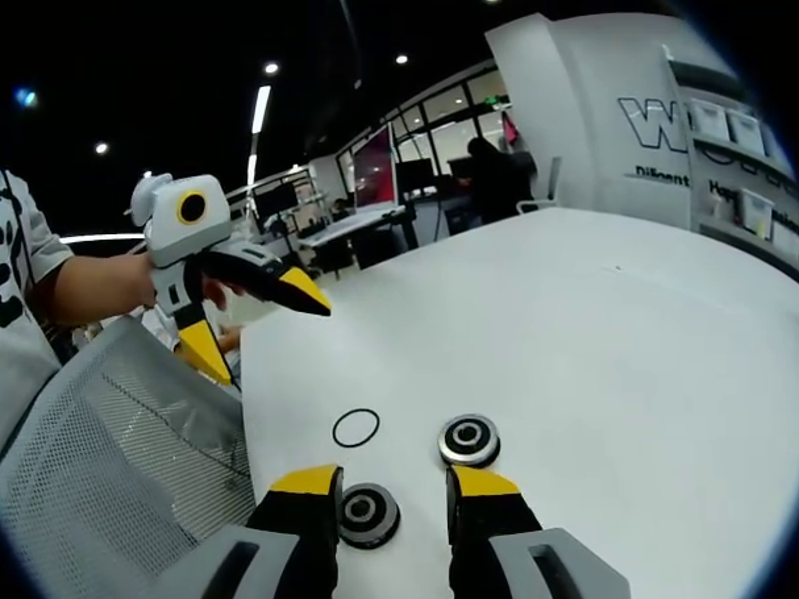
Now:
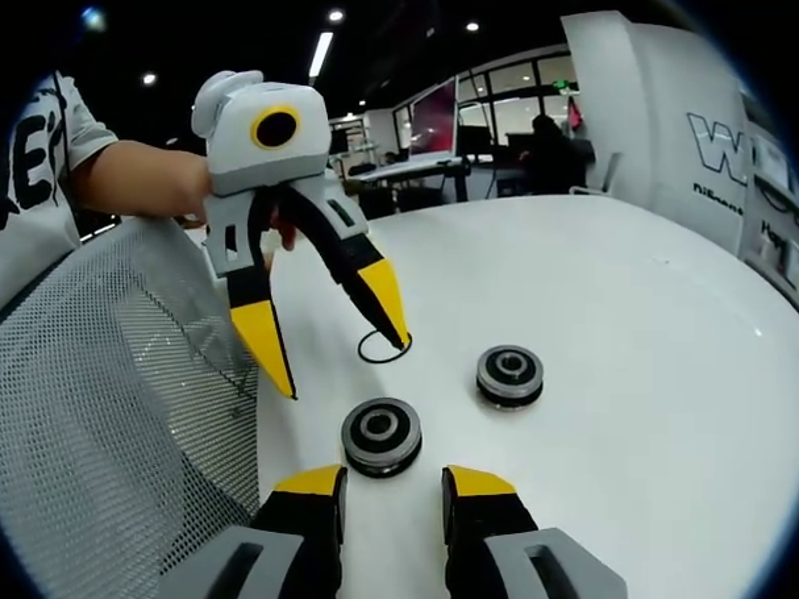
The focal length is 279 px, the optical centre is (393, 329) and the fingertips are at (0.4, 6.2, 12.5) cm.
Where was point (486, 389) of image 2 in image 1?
[448, 460]
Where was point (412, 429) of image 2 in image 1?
[389, 507]
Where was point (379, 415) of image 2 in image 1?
[359, 501]
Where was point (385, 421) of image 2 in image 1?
[364, 506]
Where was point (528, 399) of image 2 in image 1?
[487, 461]
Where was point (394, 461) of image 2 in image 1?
[377, 536]
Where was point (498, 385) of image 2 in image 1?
[458, 456]
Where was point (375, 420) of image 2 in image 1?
[357, 506]
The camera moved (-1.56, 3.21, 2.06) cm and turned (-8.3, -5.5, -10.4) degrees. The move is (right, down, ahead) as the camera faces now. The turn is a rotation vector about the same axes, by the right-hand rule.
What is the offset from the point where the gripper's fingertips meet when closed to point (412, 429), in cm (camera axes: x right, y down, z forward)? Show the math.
In image 1: (389, 507)
Lens distortion: too large to triangulate
Estimated depth ≈ 13.3 cm
Right of the camera ≈ 0.9 cm
Down from the camera ≈ 5.0 cm
From the fingertips = (right, down, depth) - fingertips = (0.9, 5.0, 13.3) - (0.4, 6.2, 12.5) = (0.5, -1.2, 0.8) cm
Between the fingers? maybe
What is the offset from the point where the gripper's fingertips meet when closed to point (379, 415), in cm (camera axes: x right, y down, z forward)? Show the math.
In image 1: (359, 501)
Lens distortion: too large to triangulate
Estimated depth ≈ 14.1 cm
Right of the camera ≈ -0.7 cm
Down from the camera ≈ 4.5 cm
From the fingertips = (right, down, depth) - fingertips = (-0.7, 4.5, 14.1) - (0.4, 6.2, 12.5) = (-1.1, -1.7, 1.6) cm
Between the fingers? no
